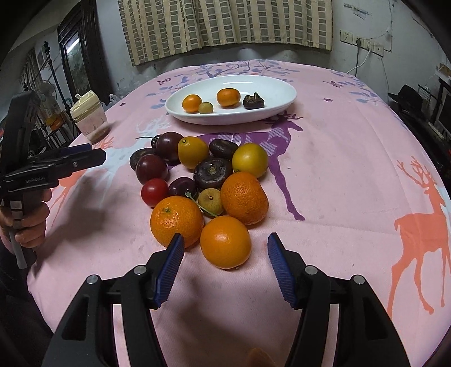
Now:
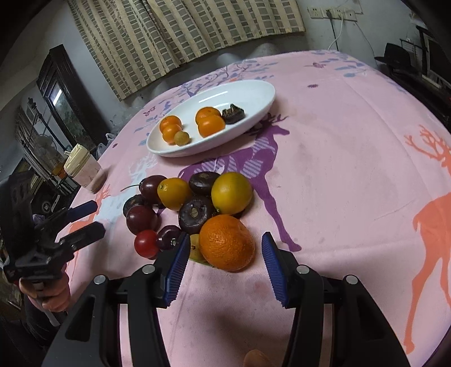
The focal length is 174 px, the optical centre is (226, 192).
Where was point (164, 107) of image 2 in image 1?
[181, 80]
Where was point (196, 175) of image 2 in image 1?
[218, 140]
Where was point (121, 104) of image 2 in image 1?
[132, 69]
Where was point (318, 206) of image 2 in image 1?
[320, 190]
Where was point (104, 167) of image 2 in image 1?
[109, 121]
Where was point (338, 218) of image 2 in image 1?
[336, 203]
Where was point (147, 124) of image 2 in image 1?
[161, 91]
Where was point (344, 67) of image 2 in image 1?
[358, 92]
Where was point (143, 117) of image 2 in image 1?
[156, 85]
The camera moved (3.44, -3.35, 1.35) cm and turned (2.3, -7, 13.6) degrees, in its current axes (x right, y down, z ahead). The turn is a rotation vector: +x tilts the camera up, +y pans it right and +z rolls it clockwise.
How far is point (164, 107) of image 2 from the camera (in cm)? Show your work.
Same point in image 1: (181, 80)
Lens distortion: too large to triangulate
Depth ≈ 52.3 cm
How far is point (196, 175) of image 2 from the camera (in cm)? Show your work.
Same point in image 1: (218, 140)
Lens distortion: small
Corrected for the turn = (218, 140) rotated by (-2.3, 7, -13.6) degrees = (228, 148)
Shift in x = 228 - 196 = 32 px
Pixels from centre = 228 - 226 = 2 px
Depth = (focal length * move right - pixels from centre * move ahead) / shift = (174 * 3.44 - 2 * 1.35) / 32 = (598.56 - 2.7) / 32 = 595.86 / 32 = 18.6 cm
